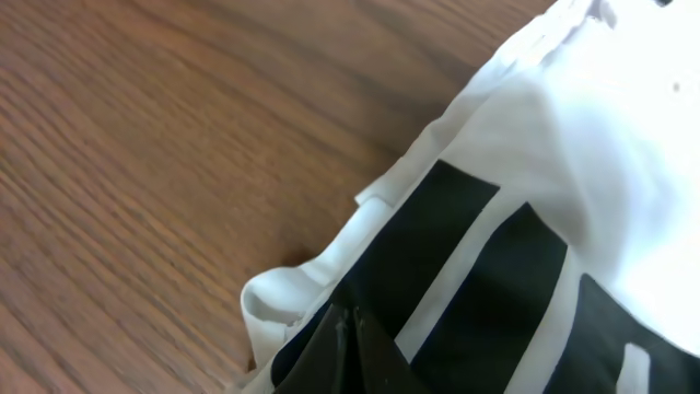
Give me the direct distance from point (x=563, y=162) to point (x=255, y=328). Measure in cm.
12.3 cm.
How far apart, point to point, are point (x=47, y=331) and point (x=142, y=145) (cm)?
7.3 cm.
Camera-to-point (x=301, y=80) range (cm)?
16.4 cm.
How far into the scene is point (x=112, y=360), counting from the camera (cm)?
11.6 cm.
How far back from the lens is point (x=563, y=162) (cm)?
12.9 cm.
